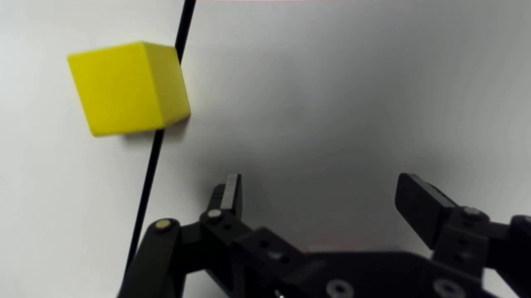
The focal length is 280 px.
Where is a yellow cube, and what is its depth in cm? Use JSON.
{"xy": [127, 75], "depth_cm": 16.4}
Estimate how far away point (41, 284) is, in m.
0.278
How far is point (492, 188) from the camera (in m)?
0.223
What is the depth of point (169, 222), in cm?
10.8
